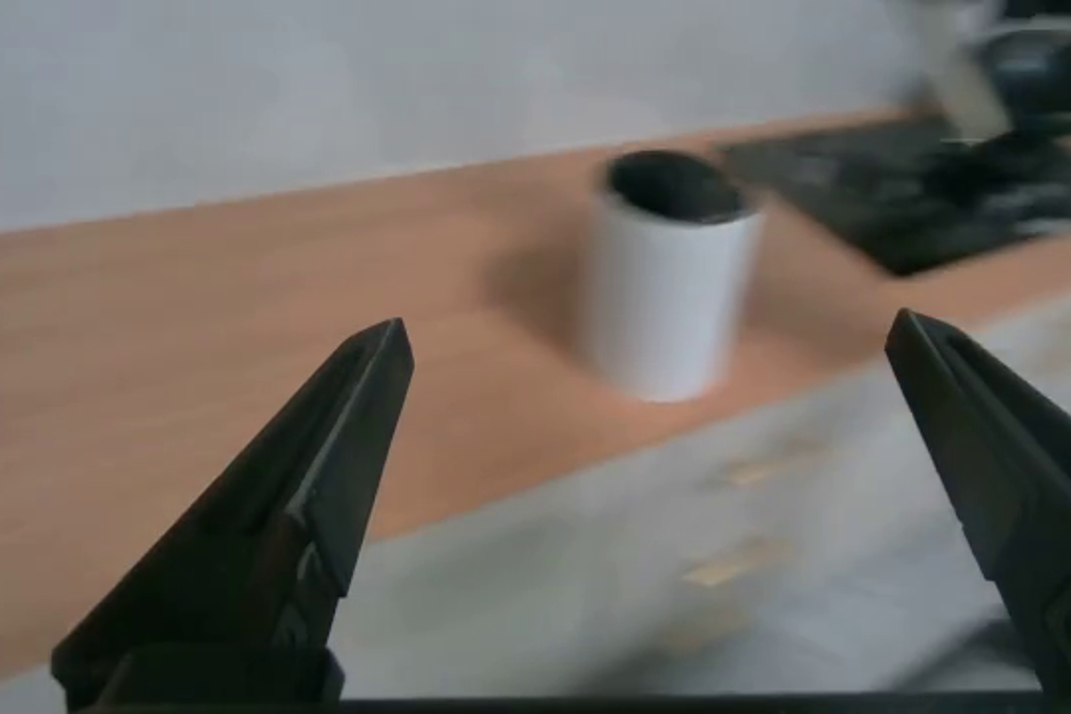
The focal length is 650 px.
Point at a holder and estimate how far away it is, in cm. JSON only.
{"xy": [663, 278], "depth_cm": 53.7}
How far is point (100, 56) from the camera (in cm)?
70.0
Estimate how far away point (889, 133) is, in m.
1.239
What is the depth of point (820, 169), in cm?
108.1
